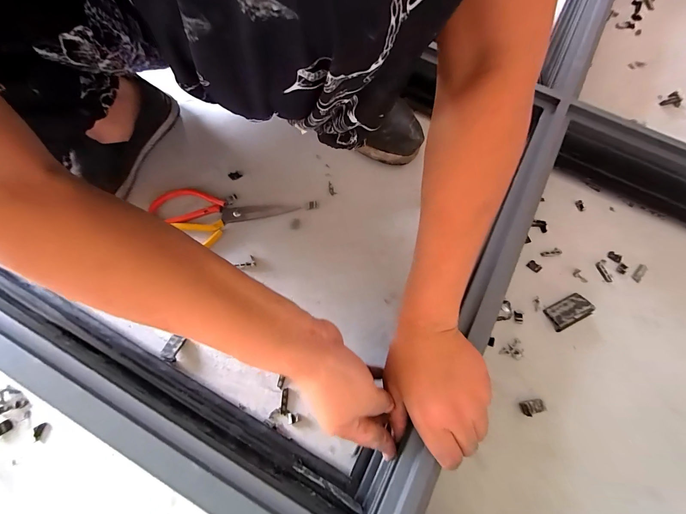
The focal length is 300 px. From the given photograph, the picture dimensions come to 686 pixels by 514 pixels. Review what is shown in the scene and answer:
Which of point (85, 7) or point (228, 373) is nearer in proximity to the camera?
point (85, 7)

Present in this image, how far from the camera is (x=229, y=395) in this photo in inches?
13.75

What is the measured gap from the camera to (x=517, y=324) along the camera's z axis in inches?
15.19

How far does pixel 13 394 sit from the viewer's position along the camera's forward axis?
345mm

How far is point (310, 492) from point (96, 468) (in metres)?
0.245

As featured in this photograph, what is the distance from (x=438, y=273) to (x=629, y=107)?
0.597 meters

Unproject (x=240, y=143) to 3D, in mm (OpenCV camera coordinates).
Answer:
(-157, -174, 461)

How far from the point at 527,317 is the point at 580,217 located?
0.597ft

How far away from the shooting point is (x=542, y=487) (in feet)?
1.097

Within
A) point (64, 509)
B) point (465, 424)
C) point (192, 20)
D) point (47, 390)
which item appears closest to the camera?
point (192, 20)

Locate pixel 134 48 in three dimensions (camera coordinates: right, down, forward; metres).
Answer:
(-0.221, -0.220, 0.318)

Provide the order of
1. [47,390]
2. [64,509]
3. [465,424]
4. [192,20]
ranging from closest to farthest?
1. [192,20]
2. [465,424]
3. [47,390]
4. [64,509]

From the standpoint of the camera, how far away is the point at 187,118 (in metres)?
0.472

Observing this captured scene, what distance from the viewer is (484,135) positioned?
8.68 inches

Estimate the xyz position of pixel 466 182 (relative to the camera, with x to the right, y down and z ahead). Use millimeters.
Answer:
(98, -59, 238)

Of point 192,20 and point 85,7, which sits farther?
point 85,7

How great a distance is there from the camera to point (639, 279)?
16.24 inches

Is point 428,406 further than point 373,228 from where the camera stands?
No

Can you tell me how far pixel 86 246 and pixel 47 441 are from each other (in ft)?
0.996

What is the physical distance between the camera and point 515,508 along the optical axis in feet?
1.066

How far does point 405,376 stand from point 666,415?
350 millimetres

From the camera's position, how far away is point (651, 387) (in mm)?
363

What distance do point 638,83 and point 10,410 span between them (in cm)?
106.9
